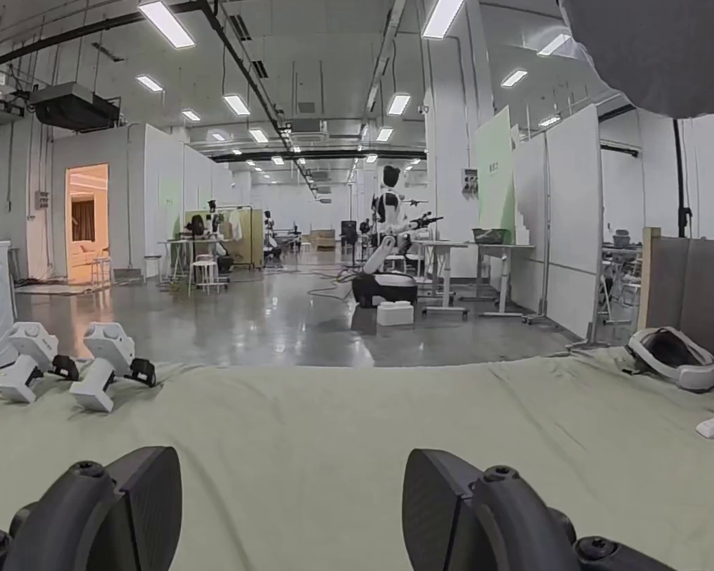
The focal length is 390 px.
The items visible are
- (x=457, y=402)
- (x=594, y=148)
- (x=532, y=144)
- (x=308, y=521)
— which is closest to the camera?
(x=308, y=521)

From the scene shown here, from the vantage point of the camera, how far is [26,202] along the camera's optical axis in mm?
5145

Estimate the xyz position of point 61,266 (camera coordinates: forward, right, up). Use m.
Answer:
(5.859, -5.463, 0.362)

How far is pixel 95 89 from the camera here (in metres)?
5.382

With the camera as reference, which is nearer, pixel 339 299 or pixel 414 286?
pixel 414 286

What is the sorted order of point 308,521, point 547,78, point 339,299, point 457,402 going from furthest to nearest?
1. point 547,78
2. point 339,299
3. point 457,402
4. point 308,521

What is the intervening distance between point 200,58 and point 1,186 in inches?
175.19

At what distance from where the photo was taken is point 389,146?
24.221 feet

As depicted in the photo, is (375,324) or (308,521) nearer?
(308,521)

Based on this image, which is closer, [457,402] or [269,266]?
[457,402]

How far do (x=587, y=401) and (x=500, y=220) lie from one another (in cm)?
344.6

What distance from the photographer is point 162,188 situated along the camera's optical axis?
258.77 inches

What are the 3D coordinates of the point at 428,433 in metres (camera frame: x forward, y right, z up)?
(0.664, 0.134, -0.262)

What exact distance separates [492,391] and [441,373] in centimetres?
16.1

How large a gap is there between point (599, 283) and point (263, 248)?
559.3 cm

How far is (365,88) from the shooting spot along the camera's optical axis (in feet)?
24.309

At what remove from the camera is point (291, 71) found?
22.922ft

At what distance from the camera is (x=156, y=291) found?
5.208 m

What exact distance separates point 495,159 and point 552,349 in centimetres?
227.5

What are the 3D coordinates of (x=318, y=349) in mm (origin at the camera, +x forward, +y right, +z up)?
(2941, -285, -485)

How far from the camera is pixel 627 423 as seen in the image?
63.7cm

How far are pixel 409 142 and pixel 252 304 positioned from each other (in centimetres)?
473.6

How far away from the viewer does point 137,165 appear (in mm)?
6068
